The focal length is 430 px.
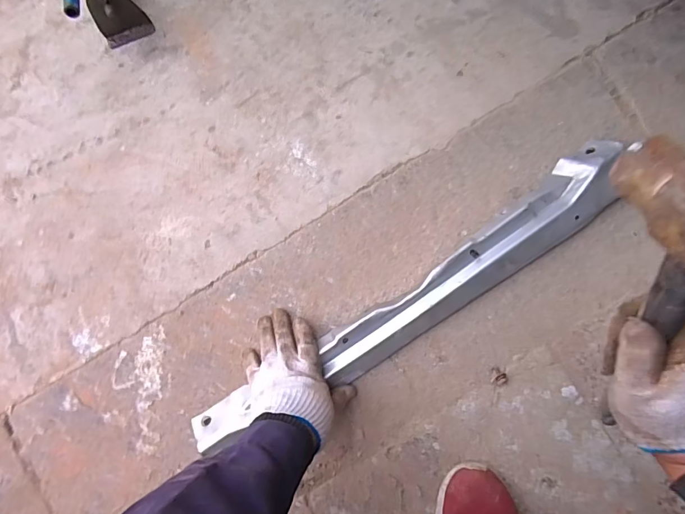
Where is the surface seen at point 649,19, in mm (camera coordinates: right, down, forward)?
(454, -351, 631)

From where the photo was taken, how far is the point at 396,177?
62.6 centimetres

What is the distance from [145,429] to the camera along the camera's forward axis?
61.3 centimetres

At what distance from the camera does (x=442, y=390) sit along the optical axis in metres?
0.599

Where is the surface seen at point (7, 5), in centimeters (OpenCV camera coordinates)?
(-66.4, -50.0, 84.8)

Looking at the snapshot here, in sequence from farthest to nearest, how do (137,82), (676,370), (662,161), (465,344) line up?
(137,82), (465,344), (676,370), (662,161)

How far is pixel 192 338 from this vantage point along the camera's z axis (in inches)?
24.34

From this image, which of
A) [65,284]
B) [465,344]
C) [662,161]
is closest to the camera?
[662,161]

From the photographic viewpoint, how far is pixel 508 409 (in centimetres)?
59.3

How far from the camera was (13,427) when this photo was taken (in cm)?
62.3

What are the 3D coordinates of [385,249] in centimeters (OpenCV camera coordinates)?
(6.2, -1.0, 61.5)

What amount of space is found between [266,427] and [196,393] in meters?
0.212

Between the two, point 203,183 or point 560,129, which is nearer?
point 560,129

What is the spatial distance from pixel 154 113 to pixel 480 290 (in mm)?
601

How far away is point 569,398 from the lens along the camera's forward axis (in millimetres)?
585

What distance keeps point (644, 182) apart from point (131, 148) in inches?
28.14

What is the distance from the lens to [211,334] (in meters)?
0.616

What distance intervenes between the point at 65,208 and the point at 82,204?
30 mm

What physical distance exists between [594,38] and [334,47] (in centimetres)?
39.5

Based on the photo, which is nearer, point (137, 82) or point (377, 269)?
point (377, 269)

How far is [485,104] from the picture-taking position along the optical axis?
24.69 inches

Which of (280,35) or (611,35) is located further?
(280,35)

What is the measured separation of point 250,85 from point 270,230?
0.260 meters
